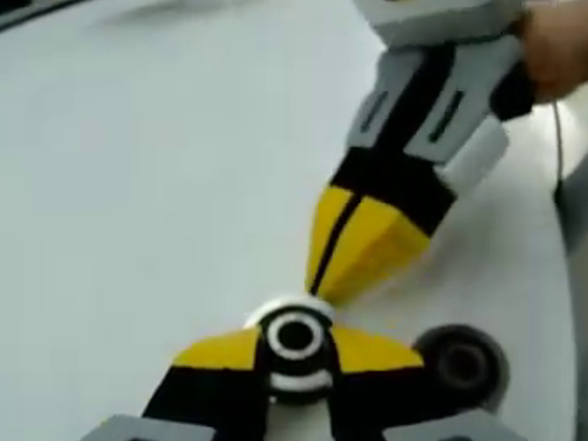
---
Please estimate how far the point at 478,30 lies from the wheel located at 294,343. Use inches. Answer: Roughly 5.7 inches.
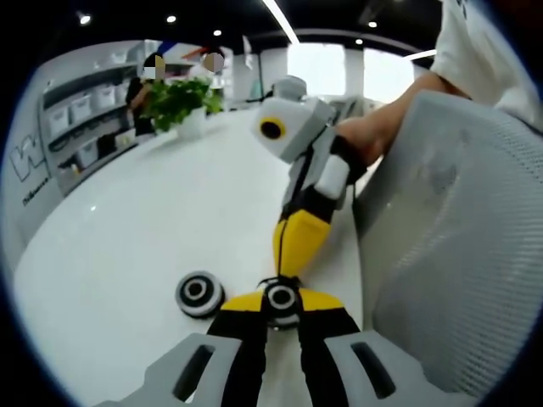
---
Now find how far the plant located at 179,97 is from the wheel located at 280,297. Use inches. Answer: Roughly 29.7 inches.
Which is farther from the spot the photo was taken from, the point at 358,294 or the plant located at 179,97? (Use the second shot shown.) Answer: That's the plant located at 179,97.
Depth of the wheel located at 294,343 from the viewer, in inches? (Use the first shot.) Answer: Depth: 5.1 inches.
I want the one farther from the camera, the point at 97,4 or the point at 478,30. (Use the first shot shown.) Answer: The point at 97,4 is deeper.
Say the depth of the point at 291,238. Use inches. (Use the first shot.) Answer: Looks like 7.7 inches.
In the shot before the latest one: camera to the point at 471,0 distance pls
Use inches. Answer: The depth is 4.5 inches.
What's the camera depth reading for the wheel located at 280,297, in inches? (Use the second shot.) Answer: Approximately 4.8 inches.
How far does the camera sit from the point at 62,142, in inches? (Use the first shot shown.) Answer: Maybe 10.4 inches.
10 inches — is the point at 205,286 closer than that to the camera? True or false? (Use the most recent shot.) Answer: true
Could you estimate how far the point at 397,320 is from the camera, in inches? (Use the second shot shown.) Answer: That's 4.1 inches.
